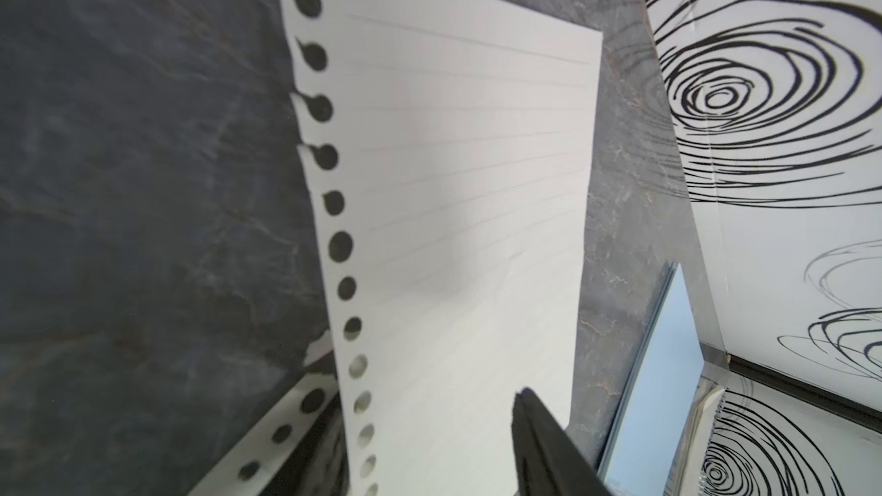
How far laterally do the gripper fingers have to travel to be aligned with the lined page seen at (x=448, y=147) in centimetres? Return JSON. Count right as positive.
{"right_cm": 0.3}
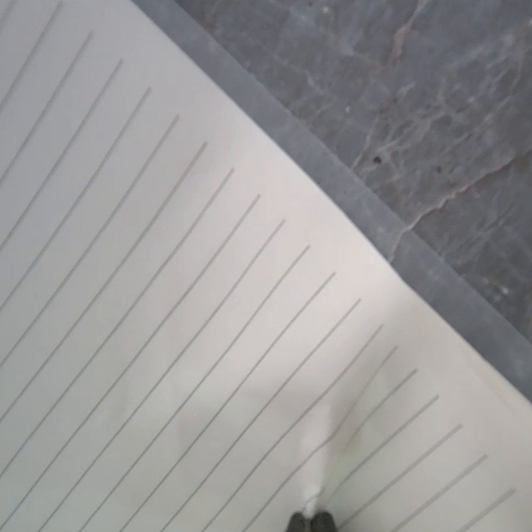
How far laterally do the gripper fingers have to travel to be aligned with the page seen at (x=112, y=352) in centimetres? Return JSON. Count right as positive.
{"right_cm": -5.3}
